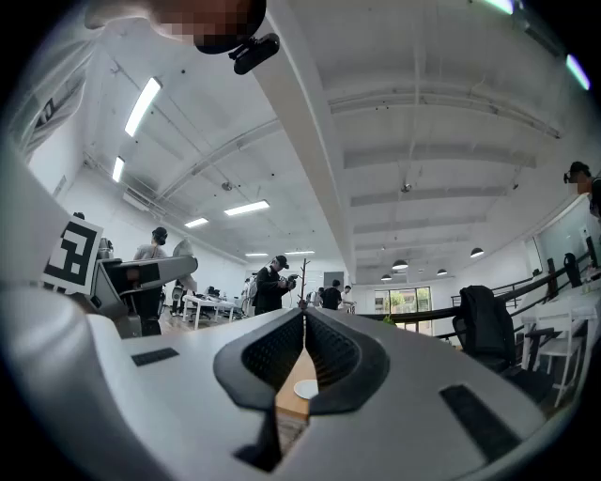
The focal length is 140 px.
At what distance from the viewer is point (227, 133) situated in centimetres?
196.8

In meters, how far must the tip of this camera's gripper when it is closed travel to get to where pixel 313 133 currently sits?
1.107

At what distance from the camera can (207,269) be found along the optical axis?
18.720 feet

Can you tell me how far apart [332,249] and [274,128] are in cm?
580.8

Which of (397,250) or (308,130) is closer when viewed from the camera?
(308,130)

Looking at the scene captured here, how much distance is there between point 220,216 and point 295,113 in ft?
17.684

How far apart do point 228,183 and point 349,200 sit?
3.076 metres

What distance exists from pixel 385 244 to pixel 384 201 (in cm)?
301.9

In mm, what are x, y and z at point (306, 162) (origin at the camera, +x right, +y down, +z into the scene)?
(37, -637, 1080)

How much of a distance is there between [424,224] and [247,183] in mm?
5987

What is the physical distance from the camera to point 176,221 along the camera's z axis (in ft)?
15.450

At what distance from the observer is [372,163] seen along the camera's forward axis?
249.8 cm

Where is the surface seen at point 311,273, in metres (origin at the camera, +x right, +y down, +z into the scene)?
(0.426, 1.587, 6.439)

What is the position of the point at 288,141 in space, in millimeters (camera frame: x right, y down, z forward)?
(-251, -1854, 2360)

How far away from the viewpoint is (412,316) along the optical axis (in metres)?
1.006

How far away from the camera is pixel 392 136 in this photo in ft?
6.422

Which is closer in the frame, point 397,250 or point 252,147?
point 252,147

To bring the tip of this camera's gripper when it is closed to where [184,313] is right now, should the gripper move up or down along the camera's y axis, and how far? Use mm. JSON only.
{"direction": "down", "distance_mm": 2037}

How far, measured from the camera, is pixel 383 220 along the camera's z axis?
4.470 m

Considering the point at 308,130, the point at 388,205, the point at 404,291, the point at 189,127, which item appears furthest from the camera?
the point at 404,291

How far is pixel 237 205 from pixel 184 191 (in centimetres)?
181.7

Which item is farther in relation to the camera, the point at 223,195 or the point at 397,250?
the point at 397,250

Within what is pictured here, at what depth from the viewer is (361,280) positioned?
6.662 m

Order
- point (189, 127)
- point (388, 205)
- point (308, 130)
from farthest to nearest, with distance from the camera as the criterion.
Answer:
point (388, 205), point (189, 127), point (308, 130)

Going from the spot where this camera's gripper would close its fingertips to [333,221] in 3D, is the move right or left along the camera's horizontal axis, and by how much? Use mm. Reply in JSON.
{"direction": "right", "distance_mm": 442}

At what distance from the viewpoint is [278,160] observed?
2782 millimetres

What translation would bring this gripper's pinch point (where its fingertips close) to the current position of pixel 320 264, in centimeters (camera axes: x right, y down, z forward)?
(89.2, 113.2, 654.0)
